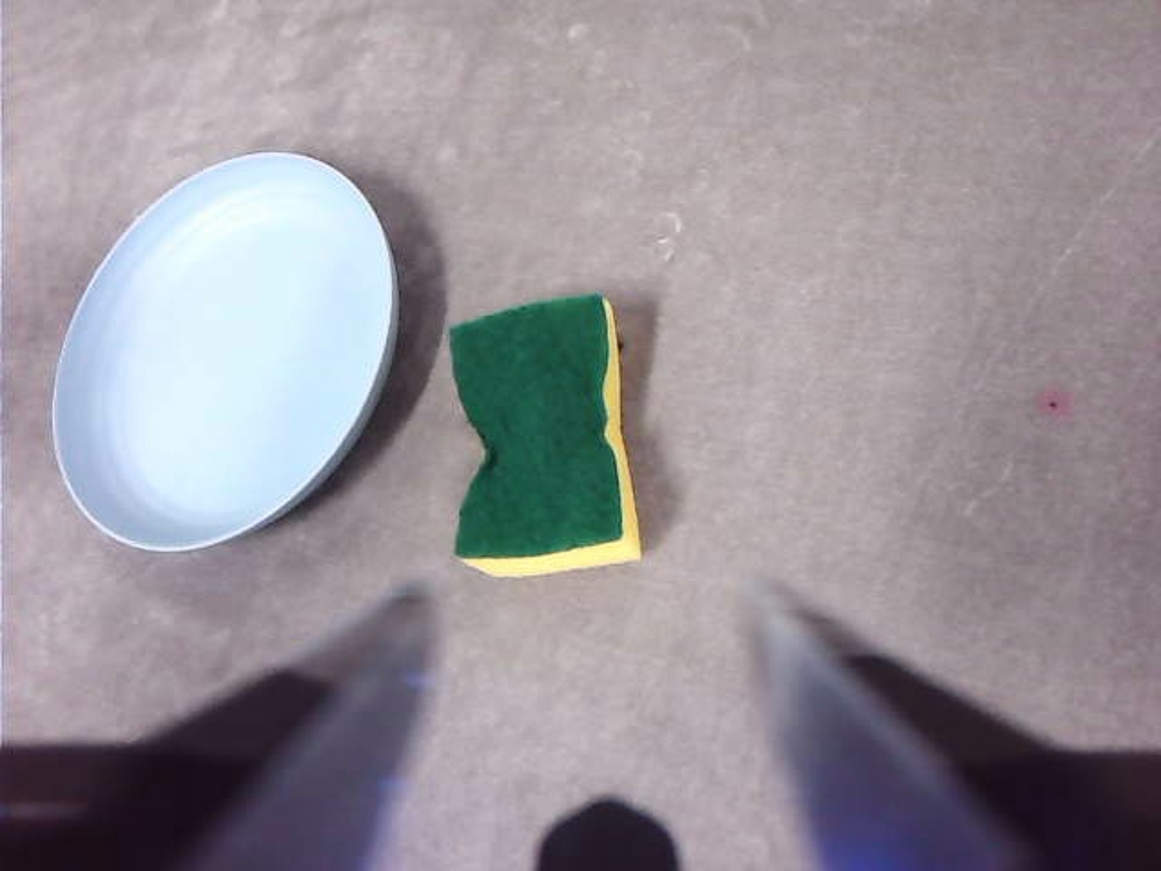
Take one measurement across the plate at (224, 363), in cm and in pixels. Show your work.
Physical size ≈ 19.8 cm
Opposite edges: (131, 544), (321, 164)
Apparent size = sqrt((321 - 131)^2 + (544 - 164)^2) = 425 px
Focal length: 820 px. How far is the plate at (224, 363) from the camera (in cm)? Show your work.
Distance from the camera = focal length * physical size / apparent size = 820 * 19.8 / 425 = 38.2 cm
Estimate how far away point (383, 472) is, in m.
0.37
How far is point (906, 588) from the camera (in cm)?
27.8
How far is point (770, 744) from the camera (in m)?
0.28
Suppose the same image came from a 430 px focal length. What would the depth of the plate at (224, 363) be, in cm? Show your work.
Distance from the camera = focal length * physical size / apparent size = 430 * 19.8 / 425 = 20.0 cm
